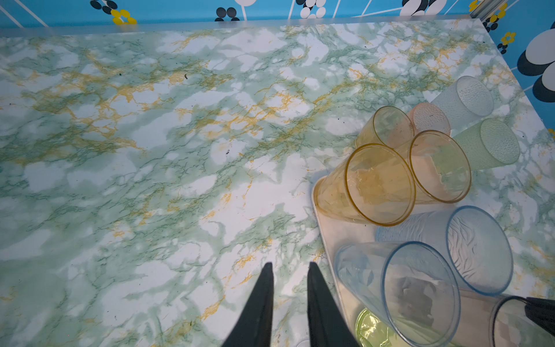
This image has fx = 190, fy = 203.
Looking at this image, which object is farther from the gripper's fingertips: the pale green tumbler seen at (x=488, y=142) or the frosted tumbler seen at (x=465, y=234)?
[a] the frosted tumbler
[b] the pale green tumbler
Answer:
b
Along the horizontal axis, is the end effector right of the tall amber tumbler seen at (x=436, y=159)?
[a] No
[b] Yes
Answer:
a
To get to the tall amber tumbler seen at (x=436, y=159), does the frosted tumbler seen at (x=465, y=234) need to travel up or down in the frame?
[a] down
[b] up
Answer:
b
